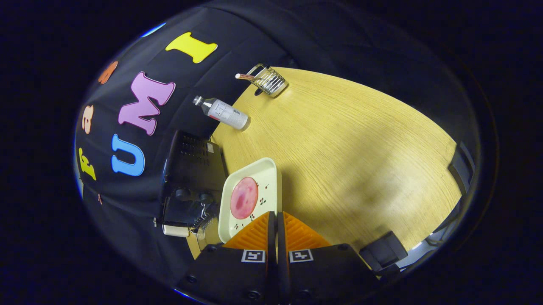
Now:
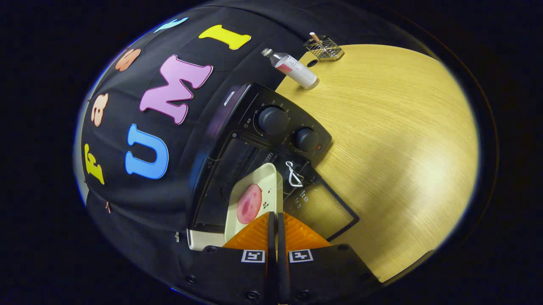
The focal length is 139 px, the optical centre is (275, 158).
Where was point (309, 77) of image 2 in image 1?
[238, 122]
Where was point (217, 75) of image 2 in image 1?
[179, 92]
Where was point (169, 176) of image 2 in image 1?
[146, 174]
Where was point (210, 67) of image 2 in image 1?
[173, 85]
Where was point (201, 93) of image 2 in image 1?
[166, 110]
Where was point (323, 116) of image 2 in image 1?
[236, 162]
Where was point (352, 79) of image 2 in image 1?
[267, 130]
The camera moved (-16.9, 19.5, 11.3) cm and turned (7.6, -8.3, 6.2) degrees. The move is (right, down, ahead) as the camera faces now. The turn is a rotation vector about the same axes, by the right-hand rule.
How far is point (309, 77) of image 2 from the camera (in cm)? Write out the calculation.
Same point in image 1: (238, 122)
Lens distortion: too large to triangulate
Depth: about 32.7 cm
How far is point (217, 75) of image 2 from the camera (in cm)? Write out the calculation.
Same point in image 1: (179, 92)
Lens distortion: too large to triangulate
Depth: about 51.4 cm
